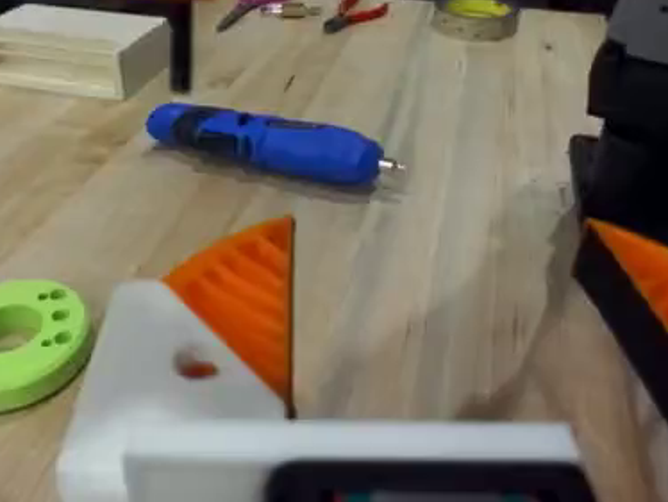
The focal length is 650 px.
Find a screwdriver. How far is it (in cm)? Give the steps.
Position in the image: (306, 149)
Endpoints: (149, 118), (403, 169)
Apparent size = sqrt((403 - 149)**2 + (169 - 118)**2) = 259 px
True size ~ 22.0 cm
Distance from the camera = focal length * true size / apparent size = 650 * 22.0 / 259 = 55.2 cm
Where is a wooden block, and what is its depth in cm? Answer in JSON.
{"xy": [72, 50], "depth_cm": 65.8}
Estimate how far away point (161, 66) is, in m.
0.717
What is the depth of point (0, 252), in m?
0.452
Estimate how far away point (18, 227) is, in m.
0.478
